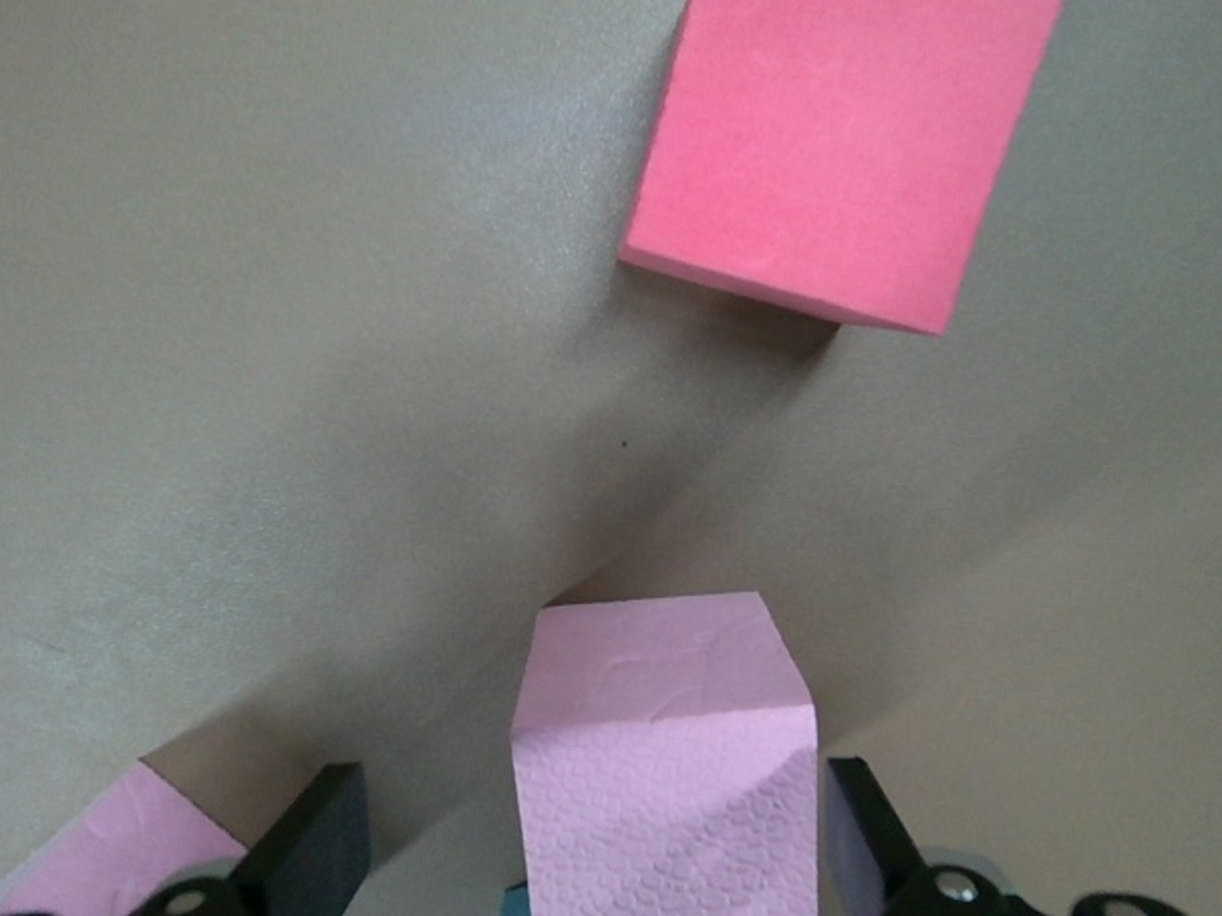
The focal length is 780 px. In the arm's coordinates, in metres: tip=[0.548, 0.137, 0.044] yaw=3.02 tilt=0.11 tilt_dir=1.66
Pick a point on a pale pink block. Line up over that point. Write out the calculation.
Pale pink block: pixel (665, 786)
Spot straight below the gripper: (597, 769)
Gap right in the image ≈ 0.014 m
Gap up in the image ≈ 0.005 m, after correcting for the viewing angle (in raw pixels, the point is below the landing spot)
Image right, in the arm's axes = (cos(yaw), sin(yaw)) = (cos(3.02), sin(3.02)) = (-0.993, 0.121)
Image up, in the arm's axes = (-sin(yaw), cos(yaw)) = (-0.121, -0.993)
Move = gap right × image right + gap up × image up = 0.014 × (-0.993, 0.121) + 0.005 × (-0.121, -0.993) = (-0.015, -0.003) m
Target = tip + move = (0.548, 0.137) + (-0.015, -0.003) = (0.533, 0.134) m
Distance to move = √((-0.015)² + (-0.003)²) = 0.015 m
Lined up before the move (within 0.02 m)? 0.015 < 0.02, so yes
